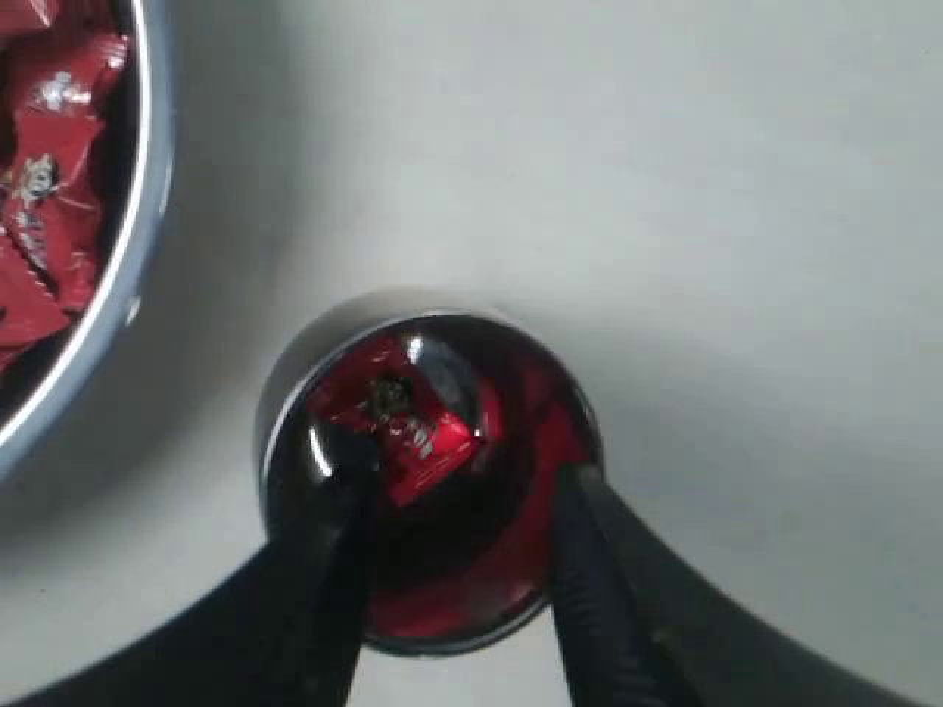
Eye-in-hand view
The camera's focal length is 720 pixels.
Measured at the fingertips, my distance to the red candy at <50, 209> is 11 centimetres.
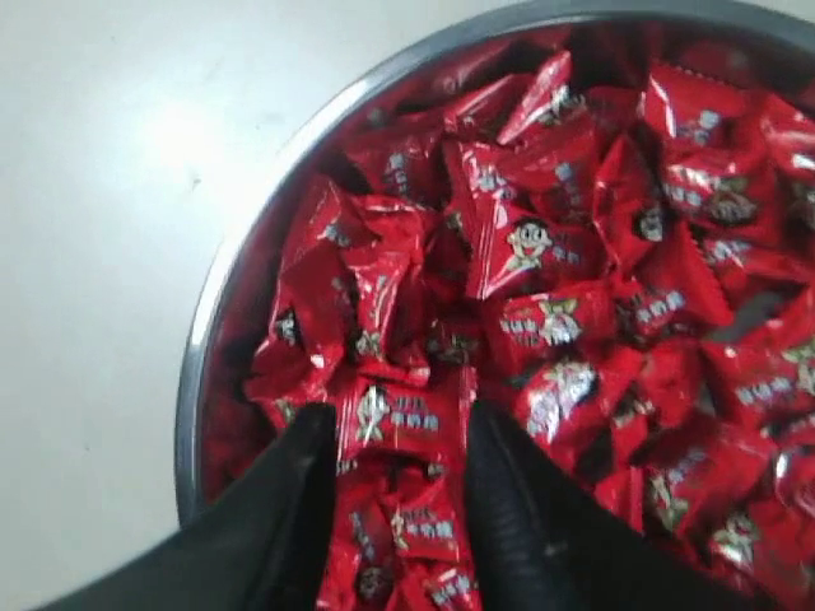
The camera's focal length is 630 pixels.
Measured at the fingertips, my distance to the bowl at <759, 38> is 13 centimetres.
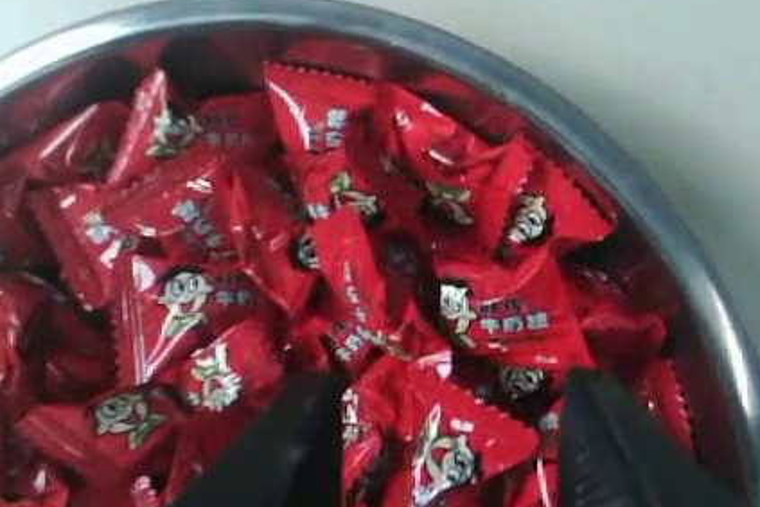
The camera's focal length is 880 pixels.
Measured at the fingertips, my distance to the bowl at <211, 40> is 12 centimetres.
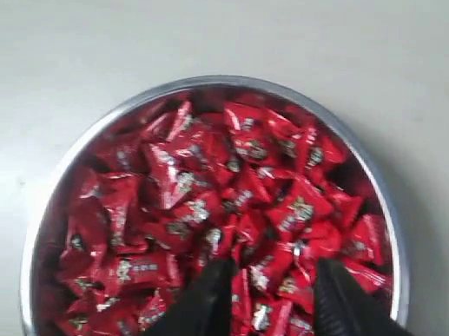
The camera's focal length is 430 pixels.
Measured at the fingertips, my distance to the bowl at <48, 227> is 21 centimetres.
